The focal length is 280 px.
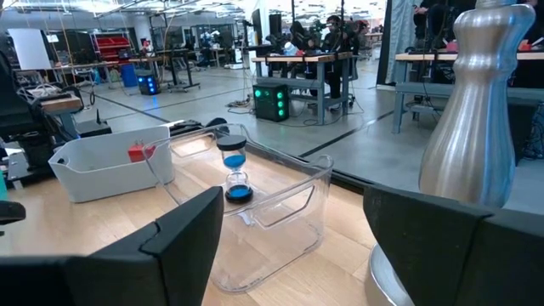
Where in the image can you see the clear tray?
[272,222]

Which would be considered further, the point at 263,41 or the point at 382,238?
the point at 263,41

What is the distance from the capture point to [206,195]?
9.5 centimetres

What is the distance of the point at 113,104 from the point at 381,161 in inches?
168.87

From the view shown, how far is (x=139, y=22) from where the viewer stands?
447.9 centimetres

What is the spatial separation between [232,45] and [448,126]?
16.966ft

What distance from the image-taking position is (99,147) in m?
0.582

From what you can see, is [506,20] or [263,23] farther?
[263,23]

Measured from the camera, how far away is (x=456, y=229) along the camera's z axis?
63 mm

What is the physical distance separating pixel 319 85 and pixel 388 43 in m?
2.532

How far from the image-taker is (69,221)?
1.421 ft

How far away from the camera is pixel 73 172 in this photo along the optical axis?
1.520 ft

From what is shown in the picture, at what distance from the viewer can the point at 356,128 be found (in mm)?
3236

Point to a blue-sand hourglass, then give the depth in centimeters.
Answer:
(234, 166), 42.4 centimeters

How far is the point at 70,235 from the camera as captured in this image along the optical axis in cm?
40.0

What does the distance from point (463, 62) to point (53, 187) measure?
2.251ft

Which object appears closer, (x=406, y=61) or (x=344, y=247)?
(x=344, y=247)

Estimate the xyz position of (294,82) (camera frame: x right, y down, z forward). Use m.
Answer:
(0.290, -0.872, 3.445)

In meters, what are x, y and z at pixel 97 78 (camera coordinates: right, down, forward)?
(-2.904, -1.224, 4.572)
